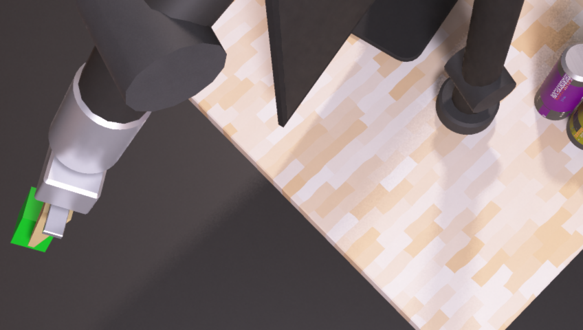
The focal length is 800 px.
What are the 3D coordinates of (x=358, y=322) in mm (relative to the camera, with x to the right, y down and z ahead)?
(137, 321, 1644)

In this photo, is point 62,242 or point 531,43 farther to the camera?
point 62,242

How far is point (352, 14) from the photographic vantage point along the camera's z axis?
1.00 m

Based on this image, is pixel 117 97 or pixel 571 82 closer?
pixel 117 97

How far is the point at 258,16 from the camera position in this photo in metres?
1.15

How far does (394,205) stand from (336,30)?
0.25 metres

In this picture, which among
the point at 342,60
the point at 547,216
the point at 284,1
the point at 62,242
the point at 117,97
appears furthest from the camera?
the point at 62,242

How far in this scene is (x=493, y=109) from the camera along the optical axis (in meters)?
1.06

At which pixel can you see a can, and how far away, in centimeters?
(562,85), 99.8 centimeters

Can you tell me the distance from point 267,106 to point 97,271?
0.76 meters

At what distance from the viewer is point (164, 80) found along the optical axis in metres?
0.44

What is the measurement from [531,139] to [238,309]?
792 mm

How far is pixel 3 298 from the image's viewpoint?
1.68 m

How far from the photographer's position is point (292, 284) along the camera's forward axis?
167.2 centimetres

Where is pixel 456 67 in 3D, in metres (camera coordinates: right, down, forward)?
(0.203, -0.120, 0.991)

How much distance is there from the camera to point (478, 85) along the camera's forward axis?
0.97 metres

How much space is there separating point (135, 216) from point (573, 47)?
40.92 inches

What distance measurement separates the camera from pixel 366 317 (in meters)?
1.65
